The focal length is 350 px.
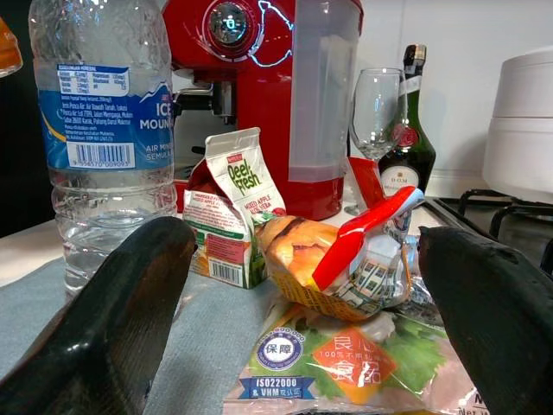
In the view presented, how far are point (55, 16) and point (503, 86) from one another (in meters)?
0.474

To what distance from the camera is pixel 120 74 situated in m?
0.148

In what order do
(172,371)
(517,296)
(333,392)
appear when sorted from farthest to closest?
1. (172,371)
2. (333,392)
3. (517,296)

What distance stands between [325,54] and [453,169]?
0.318 meters

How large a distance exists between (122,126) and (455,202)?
0.496 meters

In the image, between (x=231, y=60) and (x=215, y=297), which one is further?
(x=231, y=60)

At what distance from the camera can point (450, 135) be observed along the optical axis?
0.571 metres

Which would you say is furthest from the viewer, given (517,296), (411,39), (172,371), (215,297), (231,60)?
(411,39)

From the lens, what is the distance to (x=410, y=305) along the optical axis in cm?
15.8

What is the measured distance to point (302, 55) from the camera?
396 mm

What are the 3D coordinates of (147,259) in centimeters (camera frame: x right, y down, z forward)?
(-2.6, 1.1, 7.2)

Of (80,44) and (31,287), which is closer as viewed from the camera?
(80,44)

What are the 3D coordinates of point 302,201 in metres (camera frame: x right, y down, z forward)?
(0.033, -0.004, 0.423)

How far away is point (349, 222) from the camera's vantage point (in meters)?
0.135

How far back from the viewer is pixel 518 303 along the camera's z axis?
2.44 inches

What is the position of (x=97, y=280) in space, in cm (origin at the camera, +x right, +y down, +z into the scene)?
(-3.4, 1.4, 6.6)

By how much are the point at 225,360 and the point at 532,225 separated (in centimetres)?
39.3

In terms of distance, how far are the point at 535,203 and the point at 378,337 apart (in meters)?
0.368

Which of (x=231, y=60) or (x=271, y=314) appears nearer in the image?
(x=271, y=314)

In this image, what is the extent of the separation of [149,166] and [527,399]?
158 millimetres

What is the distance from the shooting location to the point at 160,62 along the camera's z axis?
16.7cm

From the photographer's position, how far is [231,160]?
26.6 cm

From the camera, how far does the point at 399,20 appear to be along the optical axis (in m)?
0.560
